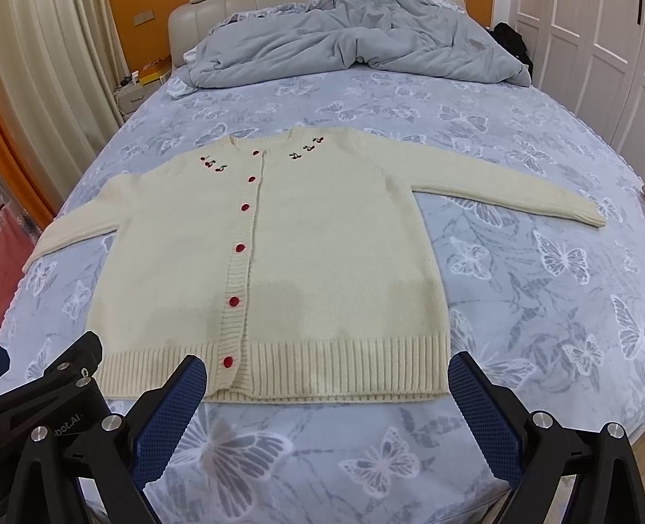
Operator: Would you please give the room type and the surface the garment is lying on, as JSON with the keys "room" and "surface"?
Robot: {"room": "bedroom", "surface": "bed"}
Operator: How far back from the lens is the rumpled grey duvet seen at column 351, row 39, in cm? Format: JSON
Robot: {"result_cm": 85.7}
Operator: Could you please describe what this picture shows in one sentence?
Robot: A cream knitted cardigan is spread out on a bed with butterfly-patterned bedding, with a rumpled grey cover behind it and two black gripper fingers with blue pads in the foreground.
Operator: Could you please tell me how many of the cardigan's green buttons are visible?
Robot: The buttons are red; six are visible.
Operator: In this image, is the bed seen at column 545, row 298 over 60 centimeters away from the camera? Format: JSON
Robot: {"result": false}
